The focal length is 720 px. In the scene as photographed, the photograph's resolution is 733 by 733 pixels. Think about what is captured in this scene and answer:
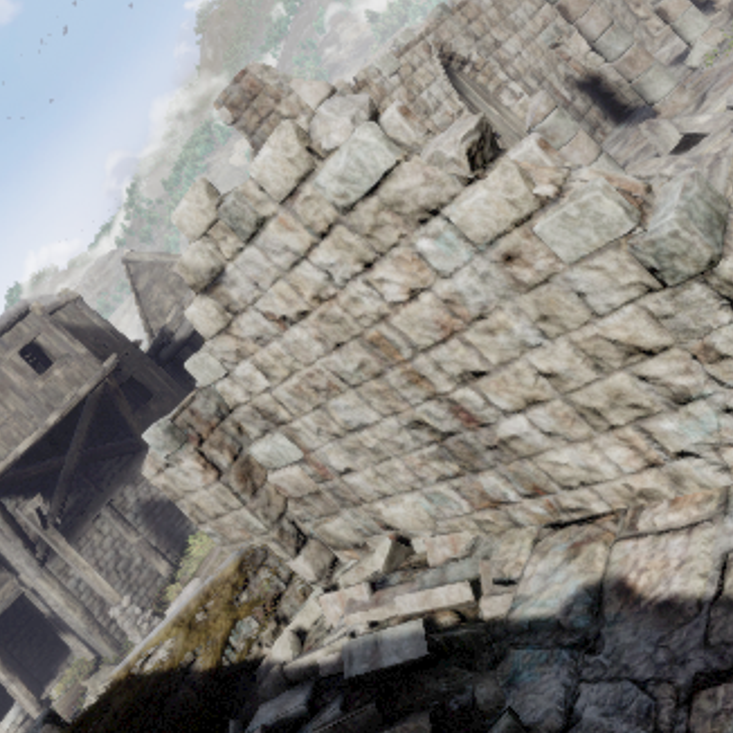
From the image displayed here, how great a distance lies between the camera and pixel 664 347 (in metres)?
5.03

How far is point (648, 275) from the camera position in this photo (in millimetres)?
4735

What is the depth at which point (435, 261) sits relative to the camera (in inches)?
212

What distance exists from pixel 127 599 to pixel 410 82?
1423cm

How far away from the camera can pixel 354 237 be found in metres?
5.59

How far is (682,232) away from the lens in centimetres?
439

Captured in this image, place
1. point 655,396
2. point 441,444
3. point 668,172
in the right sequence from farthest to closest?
point 668,172, point 441,444, point 655,396

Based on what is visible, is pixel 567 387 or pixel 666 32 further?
pixel 666 32

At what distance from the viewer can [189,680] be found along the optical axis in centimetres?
779

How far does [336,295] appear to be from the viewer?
610cm

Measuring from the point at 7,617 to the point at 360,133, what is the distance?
23.6 meters

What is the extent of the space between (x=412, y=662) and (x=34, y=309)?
17.2 meters

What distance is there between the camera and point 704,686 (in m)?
4.48

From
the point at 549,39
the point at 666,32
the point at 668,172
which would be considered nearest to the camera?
the point at 668,172

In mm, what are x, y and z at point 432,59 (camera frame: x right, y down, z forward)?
(1302, -6358, 14671)

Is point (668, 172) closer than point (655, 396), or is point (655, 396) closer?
point (655, 396)

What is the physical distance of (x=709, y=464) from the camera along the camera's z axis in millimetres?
5502

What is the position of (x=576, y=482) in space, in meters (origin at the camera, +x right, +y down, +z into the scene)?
(1.64, 0.90, 6.24)

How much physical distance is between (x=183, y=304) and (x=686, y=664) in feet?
78.4

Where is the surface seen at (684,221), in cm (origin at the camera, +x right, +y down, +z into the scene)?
(178, -85, 438)

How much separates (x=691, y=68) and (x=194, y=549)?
1690 cm

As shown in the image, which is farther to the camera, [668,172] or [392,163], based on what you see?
[668,172]

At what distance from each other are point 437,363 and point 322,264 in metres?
1.24
